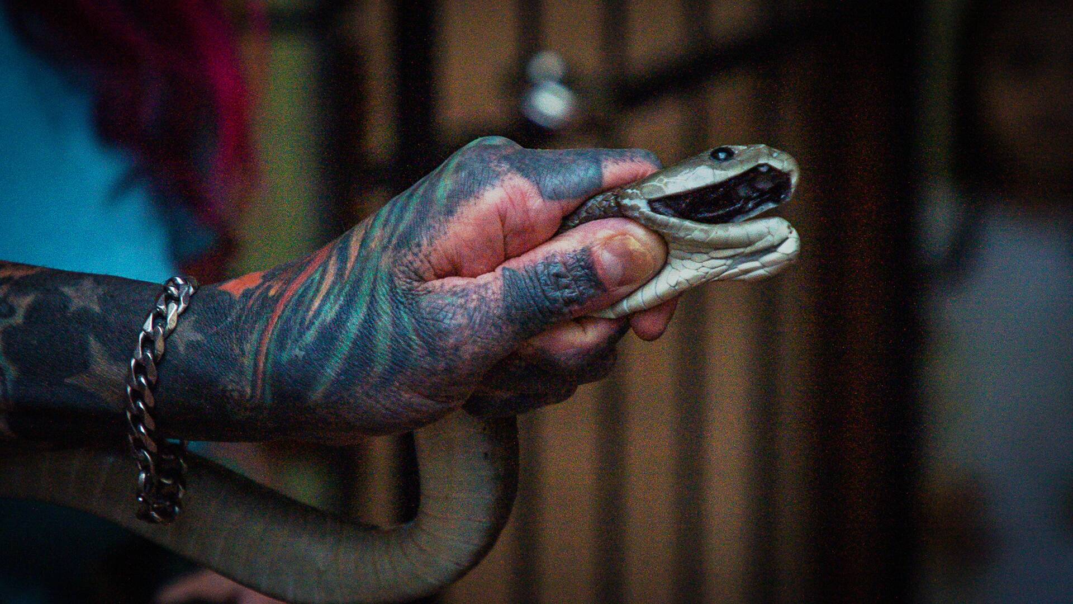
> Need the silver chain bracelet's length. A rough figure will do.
Approx. 7 cm.
